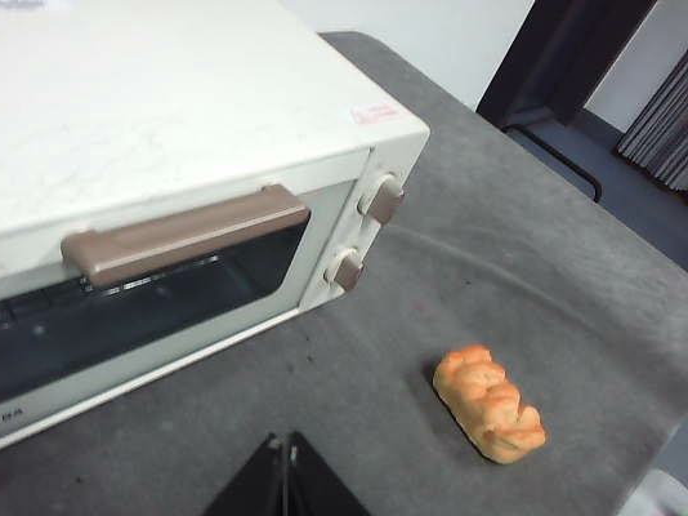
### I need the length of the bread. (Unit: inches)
4.2

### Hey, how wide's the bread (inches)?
2.2

